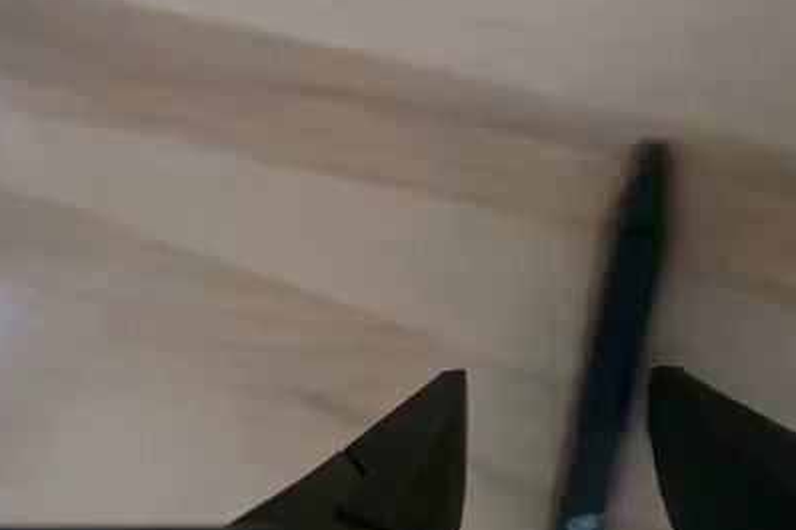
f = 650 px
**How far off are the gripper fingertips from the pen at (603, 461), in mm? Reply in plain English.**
The separation between the fingertips and the pen measures 20 mm.

